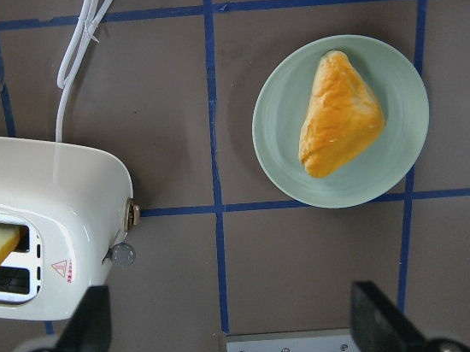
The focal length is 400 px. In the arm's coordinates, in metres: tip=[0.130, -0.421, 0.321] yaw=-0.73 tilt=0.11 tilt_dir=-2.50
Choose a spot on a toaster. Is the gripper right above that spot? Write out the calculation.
Toaster: pixel (66, 193)
Spot straight below the gripper: (214, 143)
Gap right in the image ≈ -0.135 m
Gap up in the image ≈ -0.019 m
Image right, in the arm's axes = (cos(yaw), sin(yaw)) = (cos(-0.73), sin(-0.73)) = (0.745, -0.667)
Image up, in the arm's axes = (-sin(yaw), cos(yaw)) = (0.667, 0.745)
Move = gap right × image right + gap up × image up = -0.135 × (0.745, -0.667) + (-0.019) × (0.667, 0.745) = (-0.113, 0.076) m
Goal = tip + move = (0.130, -0.421) + (-0.113, 0.076) = (0.017, -0.345) m
Distance to move = √((-0.113)² + 0.076²) = 0.136 m
Lined up (within 0.02 m)? 0.136 ≥ 0.02, so no
